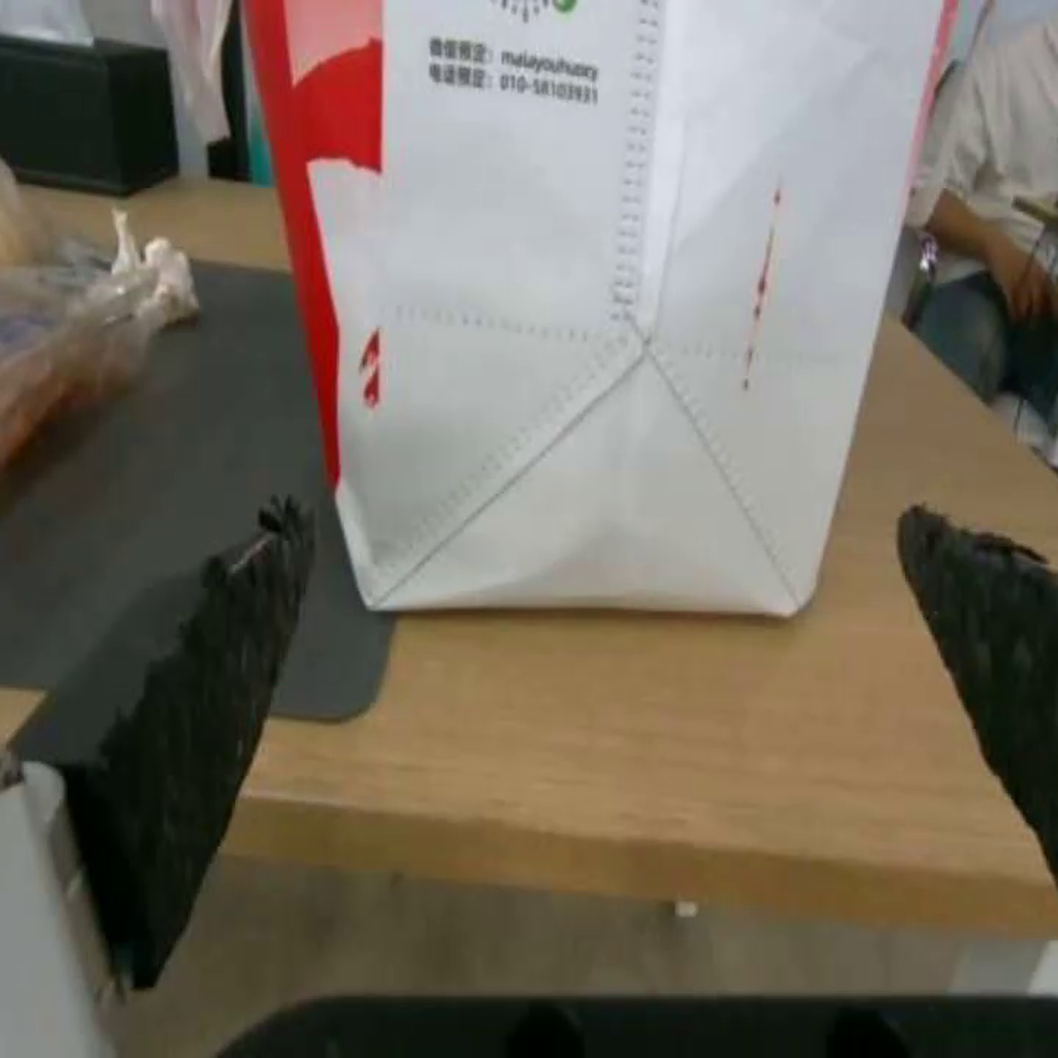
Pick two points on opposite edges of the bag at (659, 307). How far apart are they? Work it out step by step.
True span ≈ 23.2 cm
Edge pixels: (303, 307), (880, 307)
Span in the image = 880 - 303 = 577 px
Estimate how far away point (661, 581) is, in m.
0.30
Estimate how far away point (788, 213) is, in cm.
26.2
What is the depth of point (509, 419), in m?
0.27
